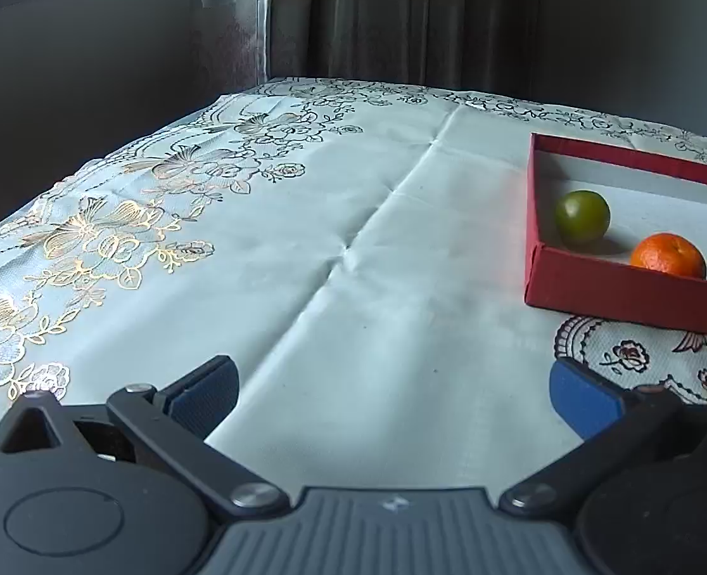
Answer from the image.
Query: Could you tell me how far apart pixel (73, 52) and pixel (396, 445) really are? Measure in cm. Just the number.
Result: 75.1
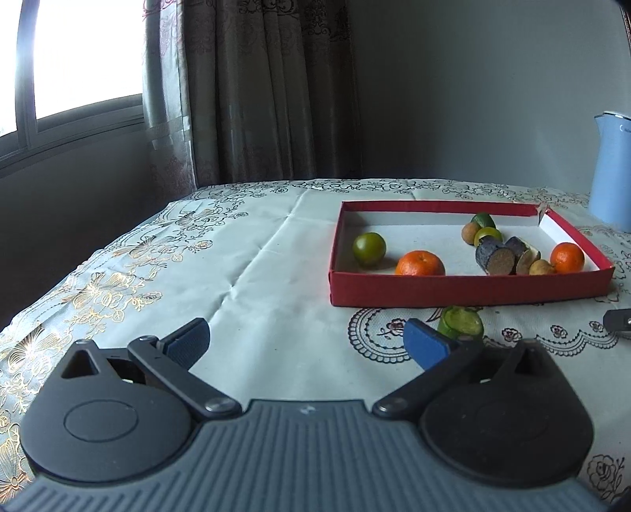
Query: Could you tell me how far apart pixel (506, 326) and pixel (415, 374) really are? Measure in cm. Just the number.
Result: 9.7
